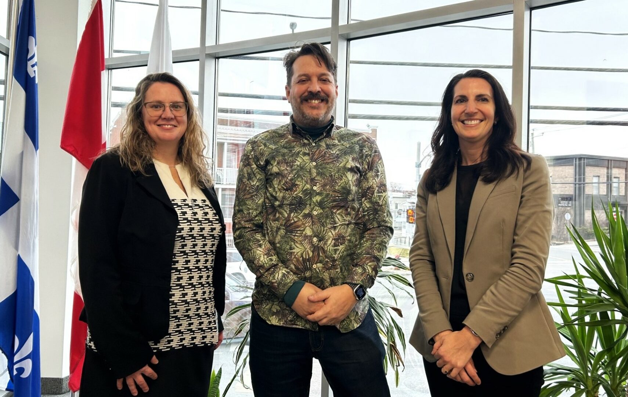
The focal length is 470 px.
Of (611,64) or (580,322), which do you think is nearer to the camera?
(580,322)

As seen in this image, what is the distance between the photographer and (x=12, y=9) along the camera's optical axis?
353cm

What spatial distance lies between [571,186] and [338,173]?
1.47 m

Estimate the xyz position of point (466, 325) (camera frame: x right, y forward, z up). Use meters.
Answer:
(0.49, 1.51, -0.41)

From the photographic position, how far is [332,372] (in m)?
1.80

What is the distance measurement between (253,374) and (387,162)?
1.71 m

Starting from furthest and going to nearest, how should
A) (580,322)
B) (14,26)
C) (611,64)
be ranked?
(14,26)
(611,64)
(580,322)

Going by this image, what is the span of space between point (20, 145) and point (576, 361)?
3.16 metres

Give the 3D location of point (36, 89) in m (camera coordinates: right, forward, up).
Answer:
(-1.70, 2.86, 0.66)

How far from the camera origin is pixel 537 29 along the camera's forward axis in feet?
8.50

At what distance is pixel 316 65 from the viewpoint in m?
1.92

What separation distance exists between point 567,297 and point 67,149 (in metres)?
3.08

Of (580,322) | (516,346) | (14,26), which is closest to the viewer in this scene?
(516,346)

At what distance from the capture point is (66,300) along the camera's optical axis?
366 cm

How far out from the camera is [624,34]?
2.39 m

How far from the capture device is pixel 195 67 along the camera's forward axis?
3.78 metres

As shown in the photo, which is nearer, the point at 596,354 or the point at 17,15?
the point at 596,354

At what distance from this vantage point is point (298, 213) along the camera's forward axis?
184cm

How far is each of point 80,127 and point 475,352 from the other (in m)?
2.69

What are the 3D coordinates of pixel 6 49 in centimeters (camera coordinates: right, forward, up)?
(-224, 340, 109)

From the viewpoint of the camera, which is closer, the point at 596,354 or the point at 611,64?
the point at 596,354

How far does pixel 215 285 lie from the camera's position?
187 cm

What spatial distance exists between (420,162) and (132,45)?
8.72 feet
